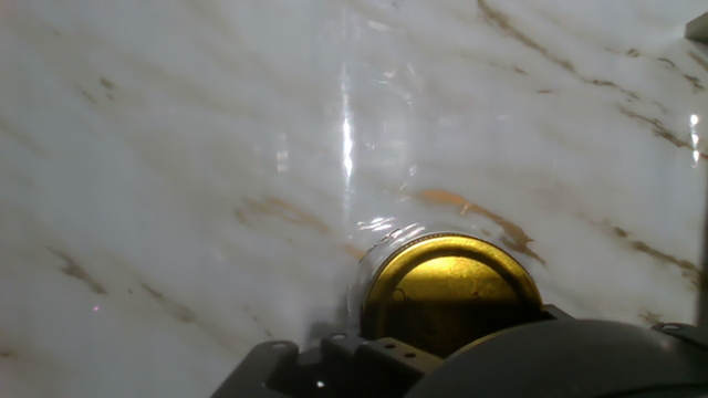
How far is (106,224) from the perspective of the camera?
388mm

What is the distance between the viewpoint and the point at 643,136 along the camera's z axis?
391 millimetres

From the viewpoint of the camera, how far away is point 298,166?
390 mm

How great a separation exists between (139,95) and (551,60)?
0.321 meters

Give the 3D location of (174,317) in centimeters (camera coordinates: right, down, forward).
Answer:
(-14.4, 9.0, 38.7)

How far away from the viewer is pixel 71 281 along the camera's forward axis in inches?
15.23

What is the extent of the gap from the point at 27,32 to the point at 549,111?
41.2 cm

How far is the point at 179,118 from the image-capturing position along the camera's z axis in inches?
15.35

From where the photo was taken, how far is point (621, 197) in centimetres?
39.0

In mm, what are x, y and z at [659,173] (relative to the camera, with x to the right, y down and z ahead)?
(232, -22, 390)

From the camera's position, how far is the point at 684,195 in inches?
15.37

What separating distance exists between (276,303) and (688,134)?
347 mm

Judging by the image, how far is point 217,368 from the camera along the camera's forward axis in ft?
1.266

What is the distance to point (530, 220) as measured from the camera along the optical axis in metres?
0.390

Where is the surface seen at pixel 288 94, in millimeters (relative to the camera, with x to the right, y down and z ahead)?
(-57, -83, 391)

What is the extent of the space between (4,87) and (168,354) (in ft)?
0.798

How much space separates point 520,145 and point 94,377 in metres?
0.374

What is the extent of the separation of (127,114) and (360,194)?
0.190m
